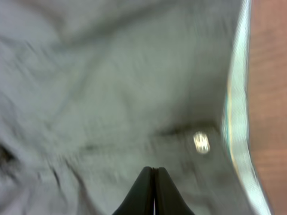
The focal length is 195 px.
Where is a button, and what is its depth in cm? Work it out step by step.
Position in the image: (201, 141)
Edge pixels: (198, 131), (204, 153)
Size in the image = √((204 - 198)² + (153 - 131)²) = 23 px
True size ≈ 2.7 cm
Depth = focal length · true size / size in the image = 195 · 2.7 / 23 = 22.9 cm
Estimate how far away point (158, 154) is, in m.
0.24
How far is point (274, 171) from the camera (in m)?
0.21
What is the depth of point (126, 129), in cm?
24.0
